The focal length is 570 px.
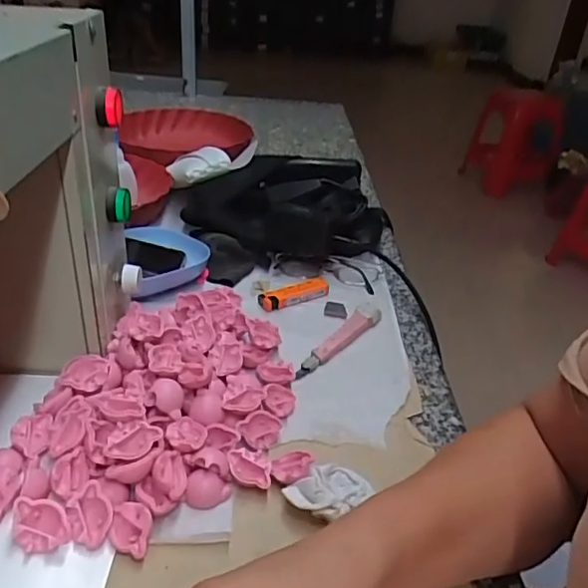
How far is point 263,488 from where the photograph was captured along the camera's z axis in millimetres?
401

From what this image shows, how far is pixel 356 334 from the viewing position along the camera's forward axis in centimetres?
56.6

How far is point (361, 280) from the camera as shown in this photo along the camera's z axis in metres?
0.660

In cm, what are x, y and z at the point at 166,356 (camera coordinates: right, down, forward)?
(-10.1, 5.0, 45.4)

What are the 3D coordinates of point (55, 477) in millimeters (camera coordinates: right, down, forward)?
(-152, 117, 363)

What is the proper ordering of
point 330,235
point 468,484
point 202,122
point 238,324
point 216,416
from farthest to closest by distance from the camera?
point 202,122 → point 330,235 → point 238,324 → point 216,416 → point 468,484

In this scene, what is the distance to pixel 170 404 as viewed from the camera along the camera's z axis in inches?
16.79

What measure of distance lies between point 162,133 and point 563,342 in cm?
206.2

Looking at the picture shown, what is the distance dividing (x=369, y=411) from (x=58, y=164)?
30.6 centimetres

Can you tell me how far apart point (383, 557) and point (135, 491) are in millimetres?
187

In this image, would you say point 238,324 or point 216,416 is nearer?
point 216,416

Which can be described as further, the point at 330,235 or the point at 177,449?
the point at 330,235

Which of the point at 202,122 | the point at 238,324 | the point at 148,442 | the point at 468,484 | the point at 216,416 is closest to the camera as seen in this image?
the point at 468,484

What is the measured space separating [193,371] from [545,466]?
0.261 m

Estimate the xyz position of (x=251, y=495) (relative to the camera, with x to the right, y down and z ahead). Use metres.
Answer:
(-0.030, 0.142, 0.401)

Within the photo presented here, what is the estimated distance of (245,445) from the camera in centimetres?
42.2

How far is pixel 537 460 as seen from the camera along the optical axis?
1.179ft

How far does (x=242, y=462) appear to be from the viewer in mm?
411

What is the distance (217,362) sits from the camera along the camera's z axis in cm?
47.2

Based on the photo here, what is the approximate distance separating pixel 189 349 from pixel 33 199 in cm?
16.3

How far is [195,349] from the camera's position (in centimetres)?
47.2

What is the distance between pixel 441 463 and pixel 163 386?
0.209 m
